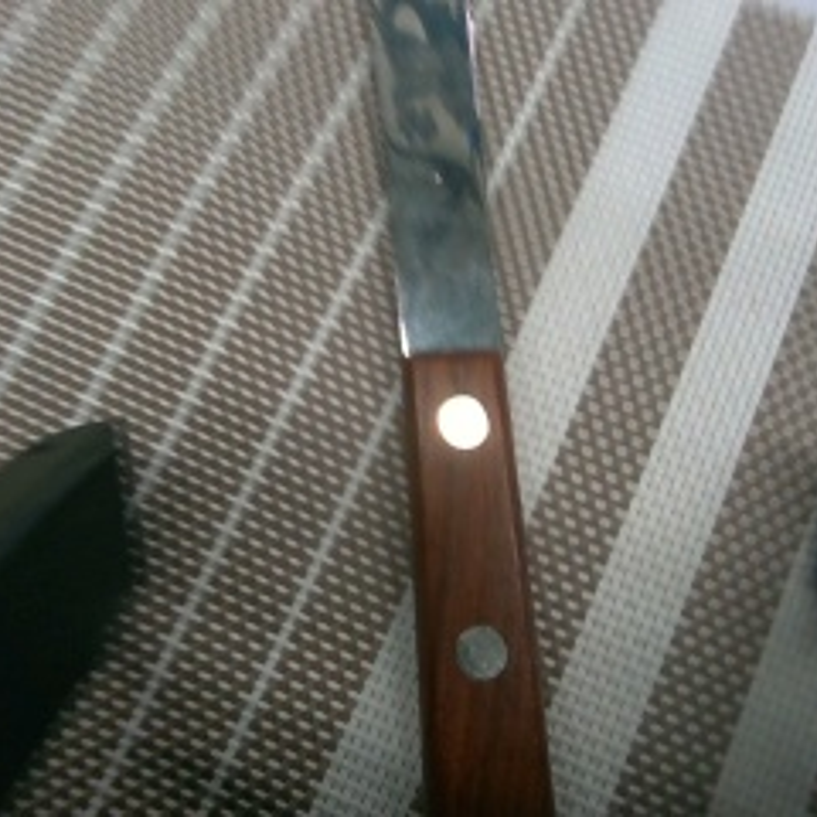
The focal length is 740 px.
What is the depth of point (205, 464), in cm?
9.9
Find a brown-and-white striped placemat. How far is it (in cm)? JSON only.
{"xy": [35, 205], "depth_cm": 10.7}
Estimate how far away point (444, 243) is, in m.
0.098
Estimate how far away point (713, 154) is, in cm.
10.8
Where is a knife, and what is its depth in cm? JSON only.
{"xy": [481, 713], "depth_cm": 7.5}
